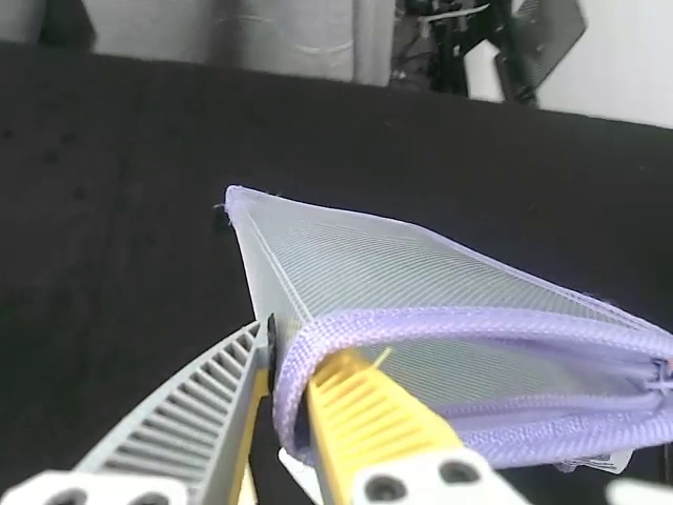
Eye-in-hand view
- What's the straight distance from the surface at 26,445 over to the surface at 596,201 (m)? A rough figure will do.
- about 0.48 meters
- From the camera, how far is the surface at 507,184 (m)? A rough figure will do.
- about 0.43 meters
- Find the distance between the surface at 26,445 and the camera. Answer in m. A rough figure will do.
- about 0.31 meters
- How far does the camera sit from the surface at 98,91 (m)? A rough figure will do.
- about 0.45 meters
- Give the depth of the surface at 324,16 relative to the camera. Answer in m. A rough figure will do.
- about 0.52 meters
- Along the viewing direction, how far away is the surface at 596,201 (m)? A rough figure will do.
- about 0.42 meters
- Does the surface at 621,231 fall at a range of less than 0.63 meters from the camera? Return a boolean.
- true
